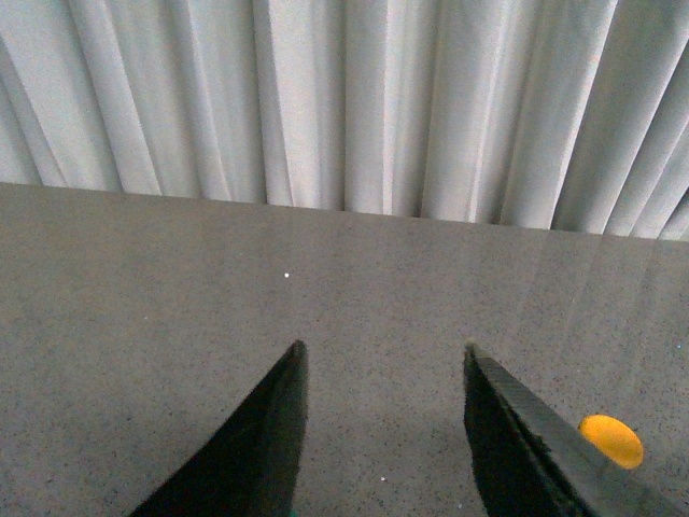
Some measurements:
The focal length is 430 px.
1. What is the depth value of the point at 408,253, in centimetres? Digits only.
62.7
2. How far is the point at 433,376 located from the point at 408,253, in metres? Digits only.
0.244
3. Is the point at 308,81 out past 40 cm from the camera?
yes
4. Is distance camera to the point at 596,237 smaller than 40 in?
yes
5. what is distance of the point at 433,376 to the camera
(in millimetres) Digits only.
417
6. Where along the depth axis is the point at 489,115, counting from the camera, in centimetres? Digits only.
62.1
